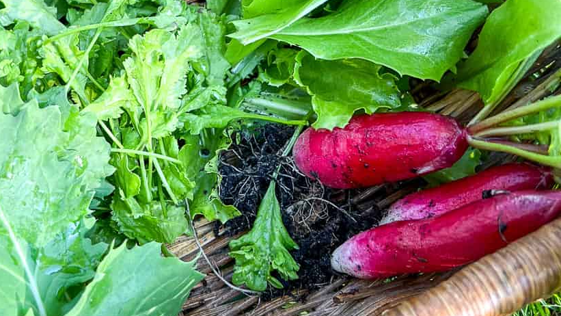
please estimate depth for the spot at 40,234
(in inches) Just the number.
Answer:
14.6
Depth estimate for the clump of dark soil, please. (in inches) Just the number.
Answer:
16.4
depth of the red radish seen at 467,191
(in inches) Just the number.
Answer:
15.3
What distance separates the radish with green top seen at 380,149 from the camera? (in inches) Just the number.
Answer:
15.9
